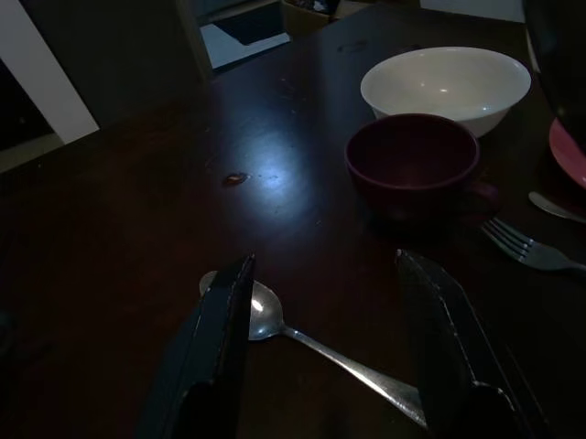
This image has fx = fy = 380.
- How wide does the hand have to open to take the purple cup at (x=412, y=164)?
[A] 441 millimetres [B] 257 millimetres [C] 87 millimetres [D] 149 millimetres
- C
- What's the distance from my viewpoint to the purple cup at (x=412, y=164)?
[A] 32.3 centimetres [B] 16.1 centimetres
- A
